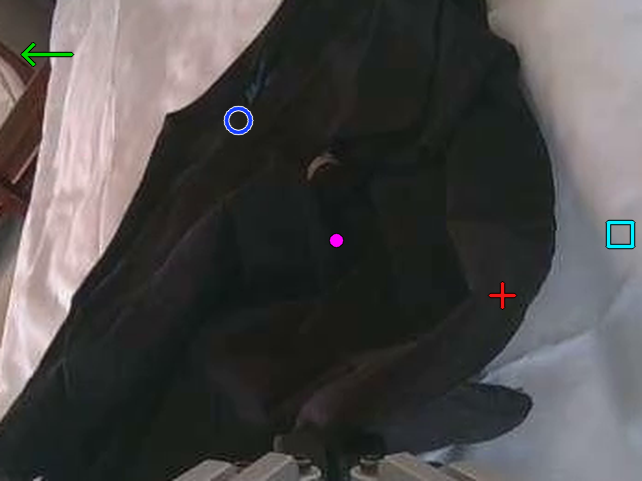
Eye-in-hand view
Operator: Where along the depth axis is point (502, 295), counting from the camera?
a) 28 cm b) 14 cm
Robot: a) 28 cm
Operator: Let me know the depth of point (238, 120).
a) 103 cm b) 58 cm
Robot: b) 58 cm
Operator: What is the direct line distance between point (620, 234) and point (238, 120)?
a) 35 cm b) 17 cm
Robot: a) 35 cm
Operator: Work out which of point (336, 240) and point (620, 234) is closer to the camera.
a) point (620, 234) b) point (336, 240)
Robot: a) point (620, 234)
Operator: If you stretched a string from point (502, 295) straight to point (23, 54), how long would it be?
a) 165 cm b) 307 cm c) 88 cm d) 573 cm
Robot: b) 307 cm
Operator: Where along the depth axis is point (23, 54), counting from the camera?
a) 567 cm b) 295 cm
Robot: b) 295 cm
